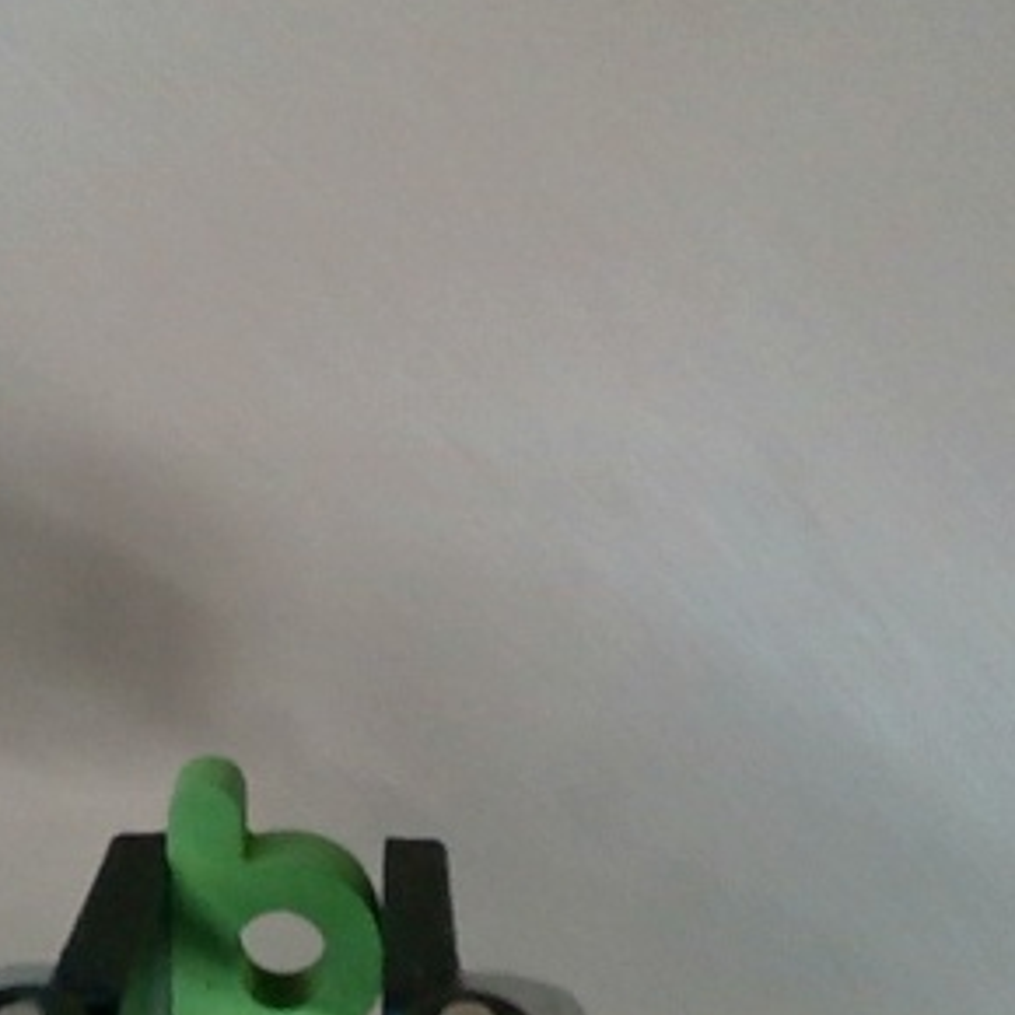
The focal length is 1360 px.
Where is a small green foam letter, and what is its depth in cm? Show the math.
Pixel: (236, 876)
Edges: (173, 903), (372, 903)
Size in the image = 372 - 173 = 199 px
True size: about 2.2 cm
Depth = focal length * true size / size in the image = 1360 * 2.2 / 199 = 15.0 cm
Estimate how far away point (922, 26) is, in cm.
20.2
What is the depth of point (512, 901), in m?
0.214
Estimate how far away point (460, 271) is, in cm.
19.9
